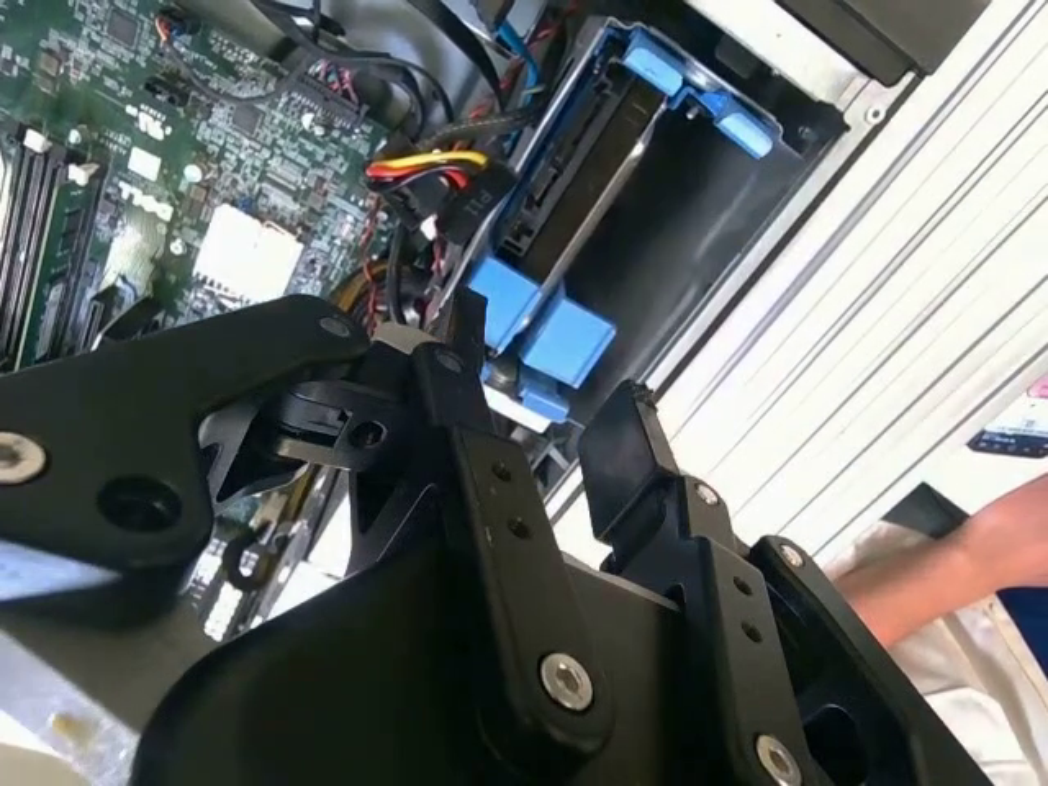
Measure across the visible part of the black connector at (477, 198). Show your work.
Actual span ≈ 2.2 cm
Opposite edges: (445, 236), (505, 167)
Span in the image = √((505 − 445)² + (236 − 167)²) = 91 px
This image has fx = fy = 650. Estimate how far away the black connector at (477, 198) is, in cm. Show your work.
Depth = focal length × actual span ÷ span in the image = 650 × 2.2 ÷ 91 = 15.7 cm
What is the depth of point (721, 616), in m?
0.087
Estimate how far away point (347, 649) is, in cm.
6.5
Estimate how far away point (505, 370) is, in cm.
22.6
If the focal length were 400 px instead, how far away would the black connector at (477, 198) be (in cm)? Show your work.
Depth = focal length × actual span ÷ span in the image = 400 × 2.2 ÷ 91 = 9.7 cm
